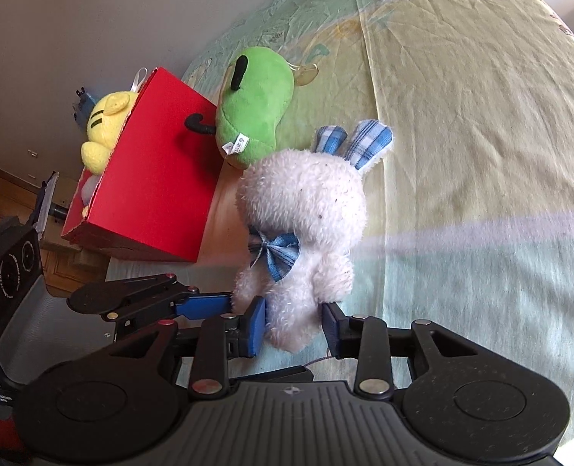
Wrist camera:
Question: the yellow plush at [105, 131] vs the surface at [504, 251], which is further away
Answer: The yellow plush at [105, 131], by depth.

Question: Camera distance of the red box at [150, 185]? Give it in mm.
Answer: Maybe 255 mm.

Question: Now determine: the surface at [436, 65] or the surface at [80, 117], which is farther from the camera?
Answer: Farther: the surface at [80, 117]

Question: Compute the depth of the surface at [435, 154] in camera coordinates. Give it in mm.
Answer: 162 mm from the camera.

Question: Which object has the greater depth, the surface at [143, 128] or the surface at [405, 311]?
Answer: The surface at [143, 128] is the more distant one.

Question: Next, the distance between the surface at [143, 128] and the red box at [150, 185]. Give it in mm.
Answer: Approximately 59 mm.

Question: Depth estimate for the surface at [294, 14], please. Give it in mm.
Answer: Looks like 383 mm.

